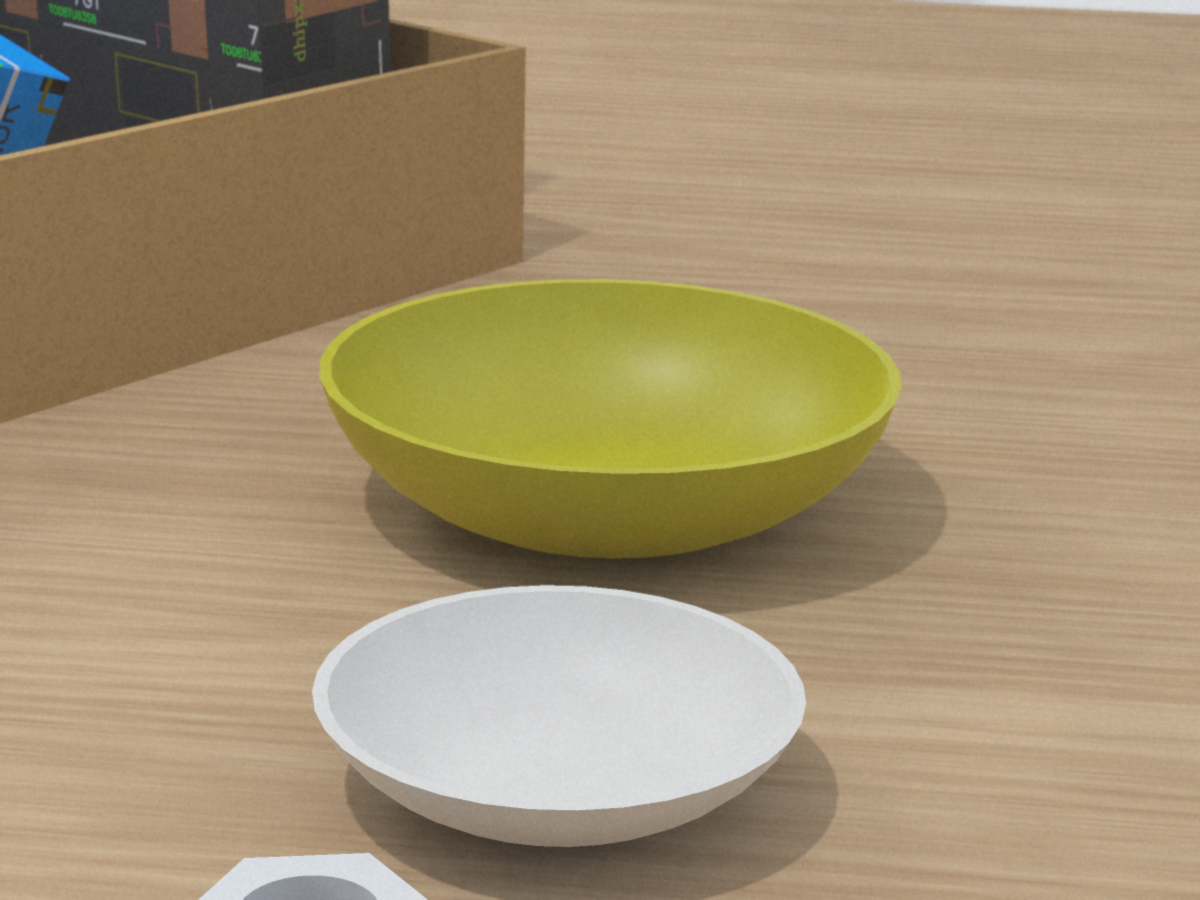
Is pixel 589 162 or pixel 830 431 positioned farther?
pixel 589 162

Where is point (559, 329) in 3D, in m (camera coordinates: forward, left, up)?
(0.699, 0.012, 0.034)

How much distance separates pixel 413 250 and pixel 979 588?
27.3 centimetres

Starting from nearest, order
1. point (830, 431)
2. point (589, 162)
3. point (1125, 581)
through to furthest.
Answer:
point (1125, 581) → point (830, 431) → point (589, 162)

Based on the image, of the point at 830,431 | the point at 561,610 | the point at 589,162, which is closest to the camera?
the point at 561,610

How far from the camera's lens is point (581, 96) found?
1.086 meters

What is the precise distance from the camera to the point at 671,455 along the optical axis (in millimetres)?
672

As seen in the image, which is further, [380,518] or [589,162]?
[589,162]

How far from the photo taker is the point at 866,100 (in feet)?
3.584

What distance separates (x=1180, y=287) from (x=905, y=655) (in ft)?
1.046

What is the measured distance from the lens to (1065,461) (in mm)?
687

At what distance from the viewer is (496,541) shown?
0.625m

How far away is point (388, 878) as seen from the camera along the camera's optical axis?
43.4 cm

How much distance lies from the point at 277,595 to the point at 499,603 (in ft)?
0.244

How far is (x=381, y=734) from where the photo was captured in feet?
1.666

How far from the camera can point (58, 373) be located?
70.6 cm

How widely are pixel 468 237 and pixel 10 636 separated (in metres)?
0.298

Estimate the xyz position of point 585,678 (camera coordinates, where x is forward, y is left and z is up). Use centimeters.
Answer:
(53.8, 0.3, -5.0)

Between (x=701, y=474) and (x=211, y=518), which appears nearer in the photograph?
(x=701, y=474)

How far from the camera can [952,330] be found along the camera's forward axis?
0.793m

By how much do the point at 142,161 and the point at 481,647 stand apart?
238 mm

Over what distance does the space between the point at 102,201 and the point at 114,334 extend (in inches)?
1.59

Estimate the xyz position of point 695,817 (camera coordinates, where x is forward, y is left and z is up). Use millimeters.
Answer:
(475, -18, -71)
